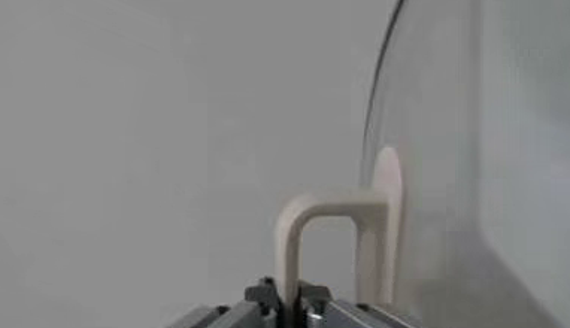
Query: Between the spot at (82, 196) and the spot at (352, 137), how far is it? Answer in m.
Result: A string stretched from the spot at (352, 137) to the spot at (82, 196) would measure 0.349 meters.
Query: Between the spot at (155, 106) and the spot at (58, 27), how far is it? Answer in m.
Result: A string stretched from the spot at (58, 27) to the spot at (155, 106) would measure 0.141 meters.
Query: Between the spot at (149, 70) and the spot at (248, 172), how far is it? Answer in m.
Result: A string stretched from the spot at (248, 172) to the spot at (149, 70) would measure 0.169 meters.
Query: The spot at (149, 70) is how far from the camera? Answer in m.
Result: Along the camera's viewing axis, the spot at (149, 70) is 0.574 meters out.
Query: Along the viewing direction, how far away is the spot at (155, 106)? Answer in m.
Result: Looking through the camera, the spot at (155, 106) is about 0.586 meters away.
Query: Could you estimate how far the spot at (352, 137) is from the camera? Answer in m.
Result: The distance between the lens and the spot at (352, 137) is 0.606 meters.
